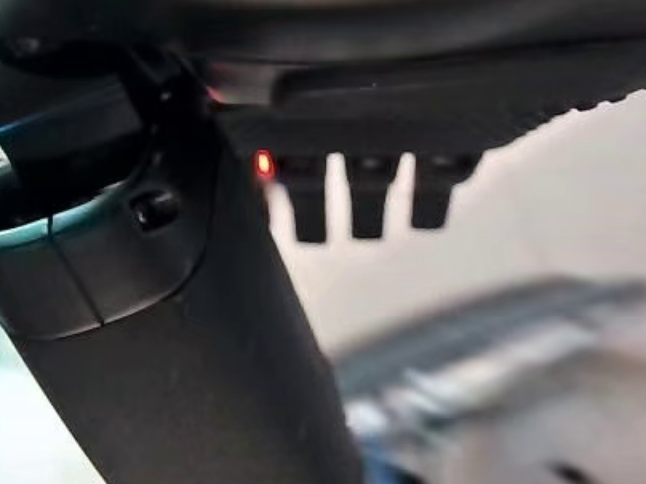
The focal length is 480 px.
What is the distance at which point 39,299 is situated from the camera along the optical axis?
0.057 meters

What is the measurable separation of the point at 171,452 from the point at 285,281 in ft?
0.102

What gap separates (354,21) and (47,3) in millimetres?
29

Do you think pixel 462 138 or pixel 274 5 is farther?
pixel 462 138

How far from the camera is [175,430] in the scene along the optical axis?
6.5 centimetres

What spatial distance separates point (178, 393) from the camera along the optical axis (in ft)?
0.210

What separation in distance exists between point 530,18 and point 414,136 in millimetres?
25

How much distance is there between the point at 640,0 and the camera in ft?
0.174

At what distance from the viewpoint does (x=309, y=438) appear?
0.075m

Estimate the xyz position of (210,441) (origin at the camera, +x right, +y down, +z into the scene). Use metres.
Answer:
(-0.017, 0.029, 0.067)

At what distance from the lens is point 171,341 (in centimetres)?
6.2

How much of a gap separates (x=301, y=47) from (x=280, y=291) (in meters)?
0.035

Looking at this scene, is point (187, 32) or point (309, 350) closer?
point (187, 32)

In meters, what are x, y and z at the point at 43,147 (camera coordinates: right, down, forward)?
(-0.033, -0.011, 0.059)

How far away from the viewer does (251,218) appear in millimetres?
70

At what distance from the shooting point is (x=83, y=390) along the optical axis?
6.1 cm

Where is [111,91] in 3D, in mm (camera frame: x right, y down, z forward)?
(-24, -17, 58)

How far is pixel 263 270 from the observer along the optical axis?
0.232 ft
